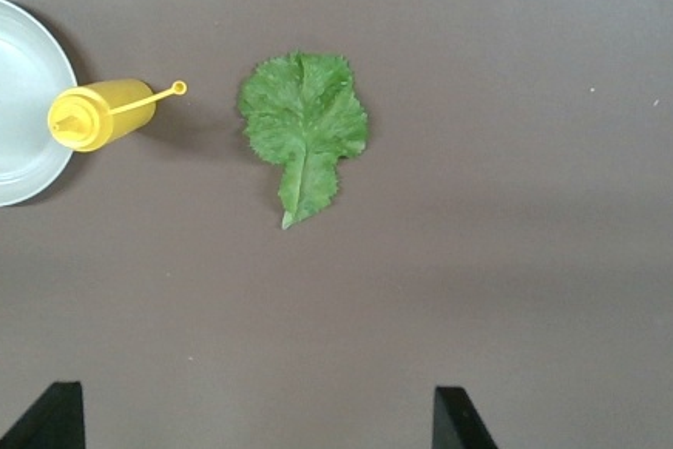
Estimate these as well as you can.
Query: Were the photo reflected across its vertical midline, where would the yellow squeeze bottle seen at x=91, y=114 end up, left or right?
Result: Right
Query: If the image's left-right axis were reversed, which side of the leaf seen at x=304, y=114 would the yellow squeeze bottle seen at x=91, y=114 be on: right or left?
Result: Right
